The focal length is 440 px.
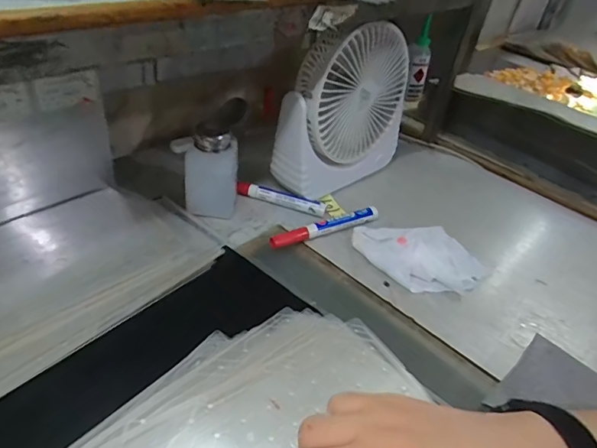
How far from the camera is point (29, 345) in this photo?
338 millimetres

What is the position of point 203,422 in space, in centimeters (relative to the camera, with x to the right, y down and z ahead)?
(-6.0, 12.5, 27.7)

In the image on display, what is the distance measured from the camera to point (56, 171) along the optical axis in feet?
1.50

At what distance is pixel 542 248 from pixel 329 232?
0.26 metres

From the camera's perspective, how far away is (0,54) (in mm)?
226

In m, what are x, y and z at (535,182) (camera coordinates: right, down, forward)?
(0.364, -0.064, 0.678)

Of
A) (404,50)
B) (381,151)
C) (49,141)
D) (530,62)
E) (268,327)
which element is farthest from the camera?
(530,62)

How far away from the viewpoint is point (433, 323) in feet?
1.38

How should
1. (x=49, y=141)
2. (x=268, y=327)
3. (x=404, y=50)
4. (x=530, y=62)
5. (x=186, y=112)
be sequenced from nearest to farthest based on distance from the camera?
(x=268, y=327) < (x=49, y=141) < (x=404, y=50) < (x=186, y=112) < (x=530, y=62)

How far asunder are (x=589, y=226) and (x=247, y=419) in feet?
1.77

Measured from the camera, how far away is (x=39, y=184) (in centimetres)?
44.8

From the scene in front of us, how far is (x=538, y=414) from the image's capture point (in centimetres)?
25.2

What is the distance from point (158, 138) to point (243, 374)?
47.5 cm

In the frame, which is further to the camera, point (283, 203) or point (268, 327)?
point (283, 203)

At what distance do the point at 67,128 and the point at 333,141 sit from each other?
0.28m

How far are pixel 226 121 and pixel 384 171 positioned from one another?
10.24 inches

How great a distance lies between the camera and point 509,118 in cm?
68.5

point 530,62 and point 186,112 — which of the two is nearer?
point 186,112

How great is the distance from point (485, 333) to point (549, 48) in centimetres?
129.2

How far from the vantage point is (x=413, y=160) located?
0.69m

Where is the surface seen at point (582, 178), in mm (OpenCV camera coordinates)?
(420, -67, 652)

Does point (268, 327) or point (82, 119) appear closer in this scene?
point (268, 327)

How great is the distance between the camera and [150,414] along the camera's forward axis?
0.28m
